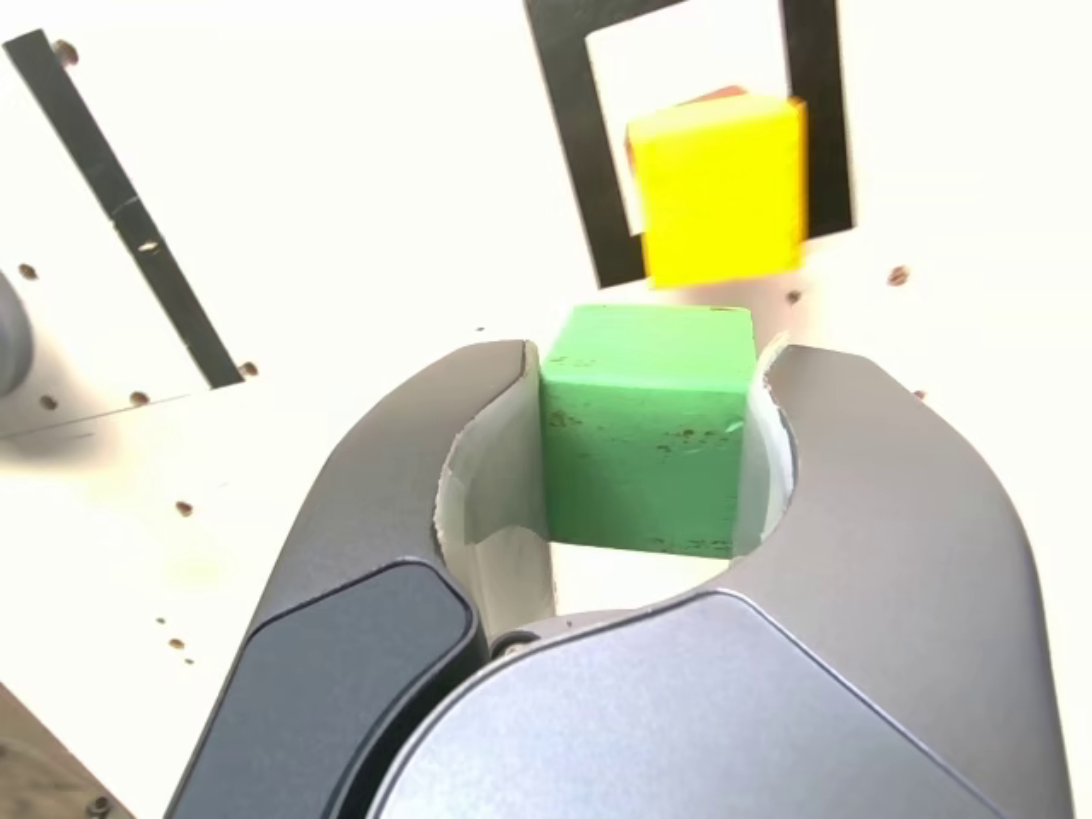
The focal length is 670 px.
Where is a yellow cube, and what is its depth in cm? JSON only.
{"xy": [717, 186], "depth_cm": 16.6}
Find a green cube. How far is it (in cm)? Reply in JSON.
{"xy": [649, 427], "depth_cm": 10.8}
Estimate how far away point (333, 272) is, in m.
0.276
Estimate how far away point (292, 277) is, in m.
0.279
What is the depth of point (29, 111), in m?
0.257
